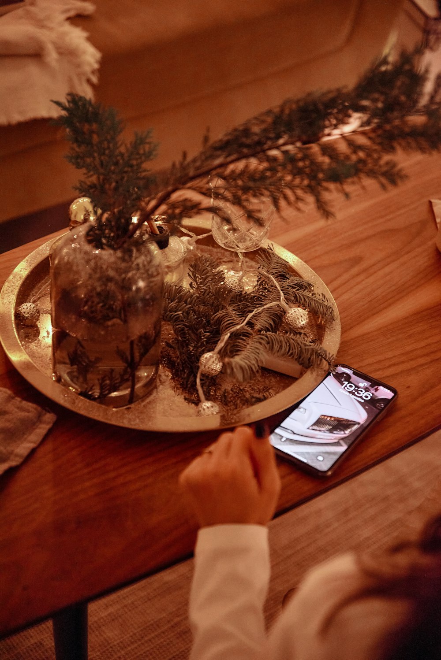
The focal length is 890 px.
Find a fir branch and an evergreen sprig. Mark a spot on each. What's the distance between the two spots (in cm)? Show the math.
Fir branch: pixel (106, 165), depth: about 87.5 cm
Evergreen sprig: pixel (230, 311), depth: about 105.0 cm
Gap across the image: about 18.7 cm
Depth gap = 105.0 - 87.5 = 17.5 cm
Total distance = sqrt(gap across the image^2 + depth gap^2) = sqrt(18.7^2 + 17.5^2) = 25.6 cm
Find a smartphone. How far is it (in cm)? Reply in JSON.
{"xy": [332, 420], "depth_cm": 101.3}
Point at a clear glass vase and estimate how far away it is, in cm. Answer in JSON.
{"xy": [106, 318], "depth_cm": 91.3}
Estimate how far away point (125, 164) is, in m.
0.869
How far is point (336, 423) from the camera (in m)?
1.008
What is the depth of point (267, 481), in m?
0.866
